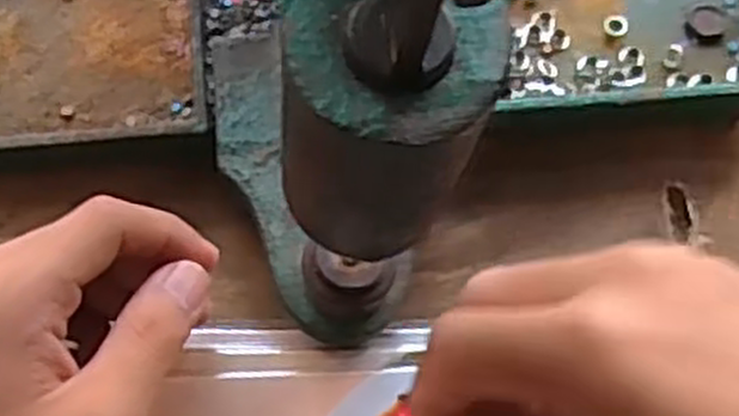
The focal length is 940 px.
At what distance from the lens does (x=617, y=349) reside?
224 mm

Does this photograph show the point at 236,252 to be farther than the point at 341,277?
Yes

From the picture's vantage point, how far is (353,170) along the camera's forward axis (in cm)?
20.0

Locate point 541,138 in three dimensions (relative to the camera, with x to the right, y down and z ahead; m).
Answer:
(0.067, -0.029, 0.386)

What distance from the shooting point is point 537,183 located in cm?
37.9

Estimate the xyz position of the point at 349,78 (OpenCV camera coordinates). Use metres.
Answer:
(-0.004, -0.022, 0.160)

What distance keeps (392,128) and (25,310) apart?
0.150m

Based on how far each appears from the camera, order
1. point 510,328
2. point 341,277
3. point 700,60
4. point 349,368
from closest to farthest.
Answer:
point 510,328 → point 341,277 → point 349,368 → point 700,60

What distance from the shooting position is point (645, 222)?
373mm

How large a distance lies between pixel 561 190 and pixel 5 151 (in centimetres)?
21.4

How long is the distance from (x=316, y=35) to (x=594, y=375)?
0.357 feet

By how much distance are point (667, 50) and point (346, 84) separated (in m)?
0.253

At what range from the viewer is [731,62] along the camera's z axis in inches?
14.91

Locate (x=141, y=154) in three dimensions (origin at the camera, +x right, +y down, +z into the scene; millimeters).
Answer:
(-86, -20, 345)

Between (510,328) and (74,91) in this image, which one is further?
(74,91)

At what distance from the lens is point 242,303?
1.160ft

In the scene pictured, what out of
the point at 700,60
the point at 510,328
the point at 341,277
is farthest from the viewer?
the point at 700,60

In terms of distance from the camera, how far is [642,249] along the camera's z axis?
0.805ft

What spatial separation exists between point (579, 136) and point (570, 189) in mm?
22

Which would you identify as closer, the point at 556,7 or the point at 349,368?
the point at 349,368

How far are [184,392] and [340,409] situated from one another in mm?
53

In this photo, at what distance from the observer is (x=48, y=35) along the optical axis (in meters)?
0.365

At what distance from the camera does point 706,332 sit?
0.752 ft
